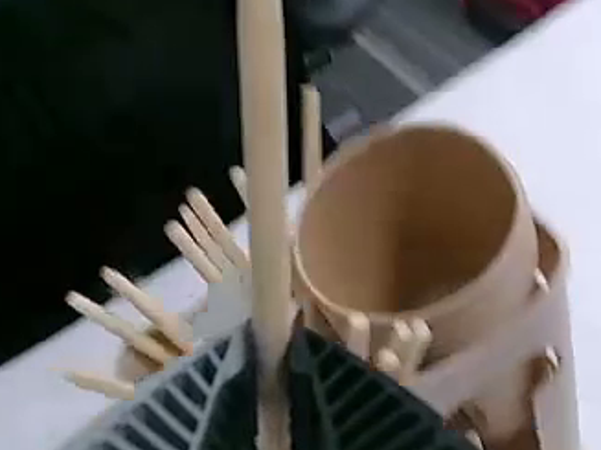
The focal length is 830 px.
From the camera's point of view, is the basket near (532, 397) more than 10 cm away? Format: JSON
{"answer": true}
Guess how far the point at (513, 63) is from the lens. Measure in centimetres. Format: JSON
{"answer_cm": 52}
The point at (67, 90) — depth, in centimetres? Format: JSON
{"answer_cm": 62}
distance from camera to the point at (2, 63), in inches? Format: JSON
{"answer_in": 23}
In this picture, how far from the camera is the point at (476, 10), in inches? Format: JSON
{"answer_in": 67}
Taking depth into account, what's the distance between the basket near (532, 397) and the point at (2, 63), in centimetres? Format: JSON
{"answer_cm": 44}
